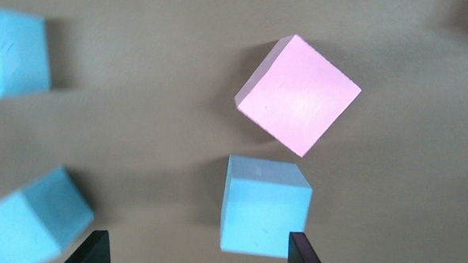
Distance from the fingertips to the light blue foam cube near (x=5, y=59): 0.193 meters.
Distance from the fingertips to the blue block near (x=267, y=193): 0.079 meters.
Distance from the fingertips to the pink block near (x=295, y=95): 0.117 meters.
